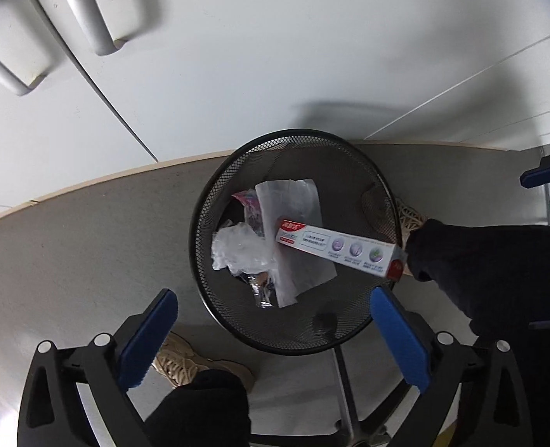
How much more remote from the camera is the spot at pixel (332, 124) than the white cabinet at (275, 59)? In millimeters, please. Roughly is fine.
160

